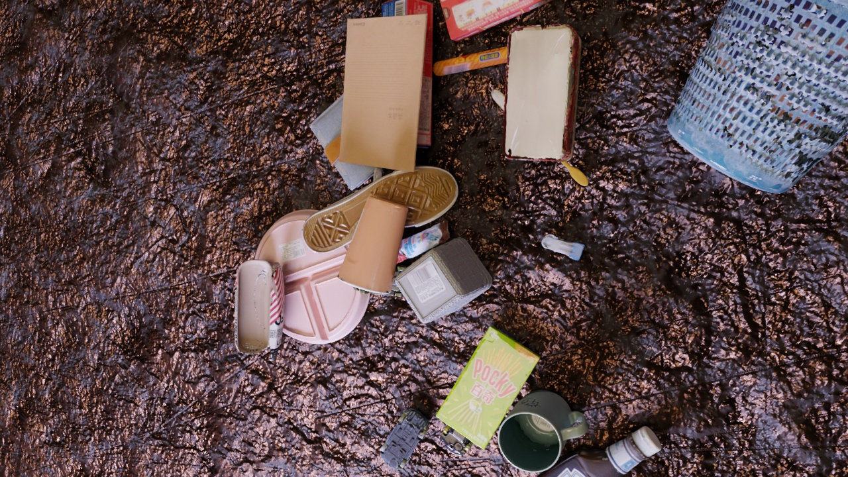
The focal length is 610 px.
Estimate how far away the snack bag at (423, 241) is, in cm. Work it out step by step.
Edges: (398, 255), (449, 231)
Actual size ≈ 8.5 cm
Size in pixels = √((449 − 398)² + (255 − 231)²) = 56 px
Distance = focal length × actual size / size in pixels = 610 × 8.5 / 56 = 92.6 cm
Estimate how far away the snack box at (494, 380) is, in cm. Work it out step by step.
Edges: (515, 341), (459, 432)
Actual size ≈ 15.6 cm
Size in pixels = √((515 − 459)² + (432 − 341)²) = 107 px
Distance = focal length × actual size / size in pixels = 610 × 15.6 / 107 = 88.9 cm
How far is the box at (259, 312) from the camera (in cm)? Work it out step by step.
Edges: (260, 260), (258, 353)
Actual size ≈ 15.3 cm
Size in pixels = √((260 − 258)² + (353 − 260)²) = 93 px
Distance = focal length × actual size / size in pixels = 610 × 15.3 / 93 = 100.4 cm
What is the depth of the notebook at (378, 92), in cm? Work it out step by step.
Edges: (387, 16), (377, 167)
Actual size ≈ 21.6 cm
Size in pixels = √((387 − 377)² + (167 − 16)²) = 151 px
Distance = focal length × actual size / size in pixels = 610 × 21.6 / 151 = 87.3 cm
